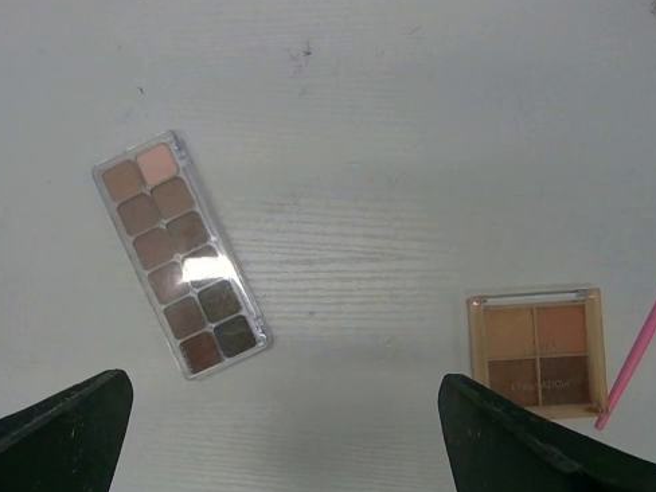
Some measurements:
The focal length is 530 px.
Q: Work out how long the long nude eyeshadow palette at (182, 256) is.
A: 132 mm.
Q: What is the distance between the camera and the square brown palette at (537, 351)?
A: 274 mm.
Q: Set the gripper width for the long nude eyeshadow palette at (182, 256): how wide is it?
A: 54 mm.
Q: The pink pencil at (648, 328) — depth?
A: 275 mm.
